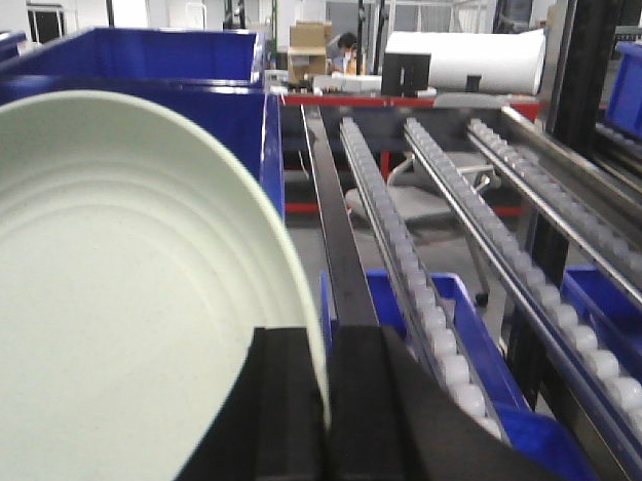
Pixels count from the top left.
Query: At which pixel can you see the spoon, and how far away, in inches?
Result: Not in the image
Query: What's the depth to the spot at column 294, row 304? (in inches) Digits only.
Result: 6.0
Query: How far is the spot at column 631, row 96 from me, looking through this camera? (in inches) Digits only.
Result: 43.4
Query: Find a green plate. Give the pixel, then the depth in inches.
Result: column 128, row 303, 7.7 inches
